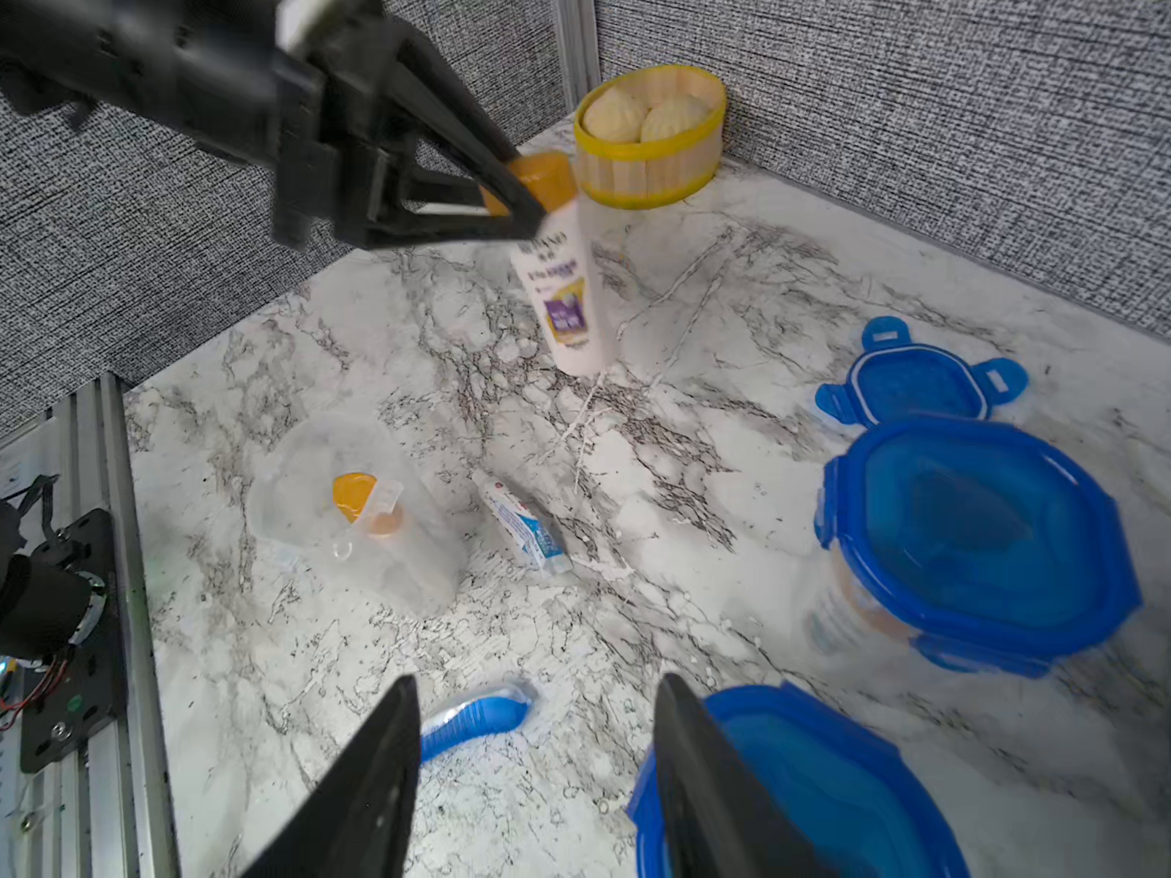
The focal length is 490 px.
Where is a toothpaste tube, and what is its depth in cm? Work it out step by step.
Position in the image: (522, 529)
Edges: (475, 469), (561, 573)
Size in the image = sqrt((561 - 475)^2 + (573 - 469)^2) = 135 px
True size: about 10.4 cm
Distance = focal length * true size / size in the image = 490 * 10.4 / 135 = 37.7 cm
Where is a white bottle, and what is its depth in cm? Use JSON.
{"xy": [561, 297], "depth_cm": 23.8}
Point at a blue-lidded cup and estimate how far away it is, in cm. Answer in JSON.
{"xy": [804, 783], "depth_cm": 14.9}
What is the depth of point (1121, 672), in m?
0.256
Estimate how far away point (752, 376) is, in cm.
40.6
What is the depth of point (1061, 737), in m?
0.248
